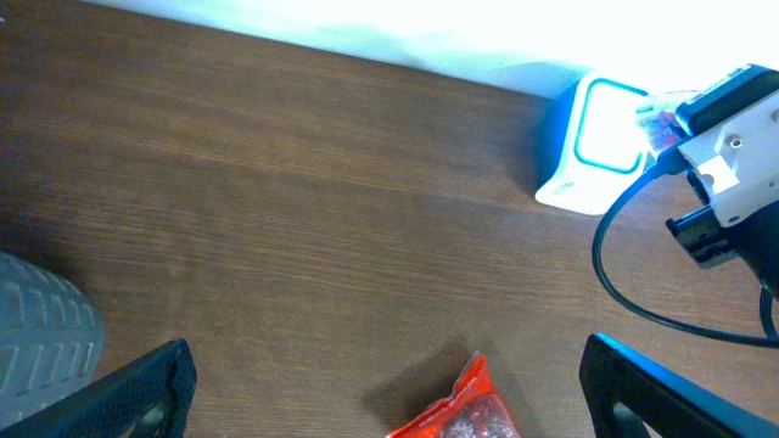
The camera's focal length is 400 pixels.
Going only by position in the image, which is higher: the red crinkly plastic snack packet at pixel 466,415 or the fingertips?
The fingertips.
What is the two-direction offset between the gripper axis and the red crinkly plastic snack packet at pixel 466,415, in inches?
Right by 2.5in and down by 8.7in.
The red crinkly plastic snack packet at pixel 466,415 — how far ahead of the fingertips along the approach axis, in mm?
154mm.
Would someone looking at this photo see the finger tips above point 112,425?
Yes.
